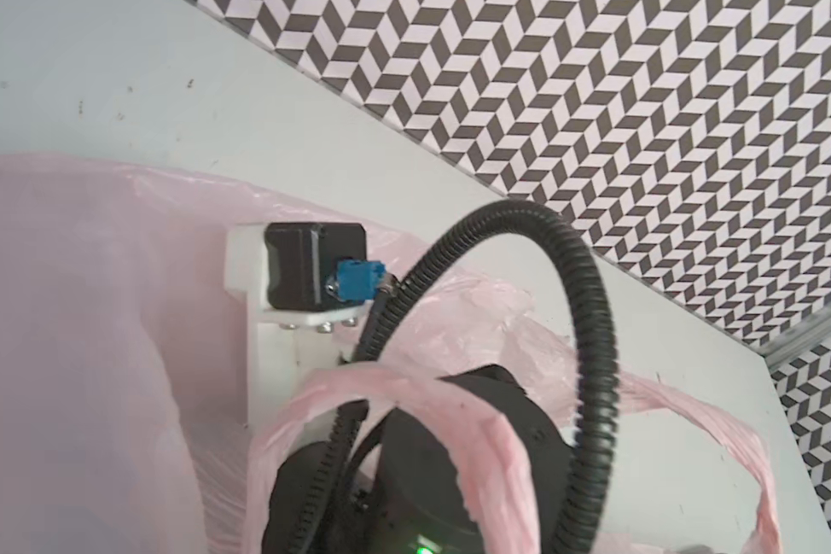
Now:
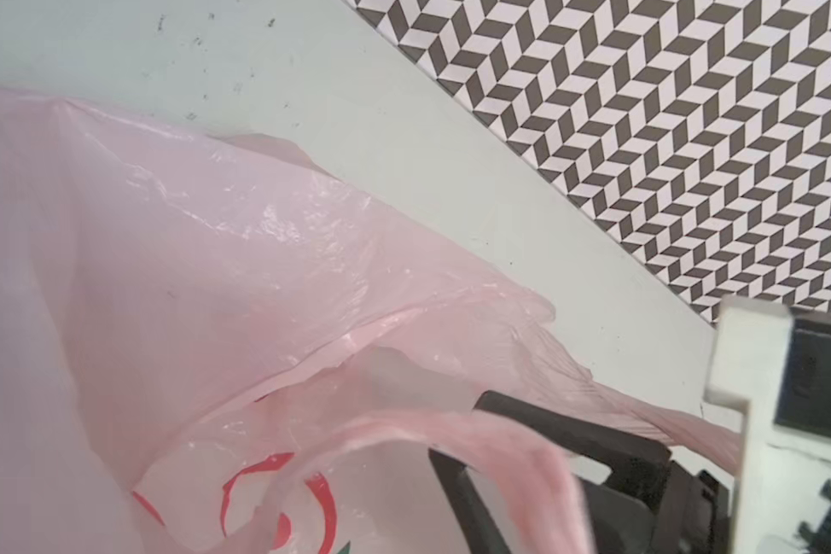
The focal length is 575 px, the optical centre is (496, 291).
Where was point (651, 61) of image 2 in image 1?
[564, 58]
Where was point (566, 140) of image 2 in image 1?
[498, 143]
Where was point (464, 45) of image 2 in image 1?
[385, 69]
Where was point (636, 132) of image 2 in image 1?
[561, 126]
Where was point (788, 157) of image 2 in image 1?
[707, 128]
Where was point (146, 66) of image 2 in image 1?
[72, 151]
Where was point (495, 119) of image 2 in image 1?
[426, 134]
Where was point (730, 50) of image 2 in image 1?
[635, 38]
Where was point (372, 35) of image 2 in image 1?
[294, 75]
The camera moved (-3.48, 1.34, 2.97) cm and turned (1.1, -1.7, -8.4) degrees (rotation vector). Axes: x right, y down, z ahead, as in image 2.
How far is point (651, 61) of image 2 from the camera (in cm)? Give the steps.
In image 1: (564, 58)
Lens distortion: small, but non-square pixels can throw off triangulation
Depth by eye ~ 59.0 cm
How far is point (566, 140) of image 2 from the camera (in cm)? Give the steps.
In image 1: (498, 143)
Lens distortion: small, but non-square pixels can throw off triangulation
Depth by eye ~ 65.7 cm
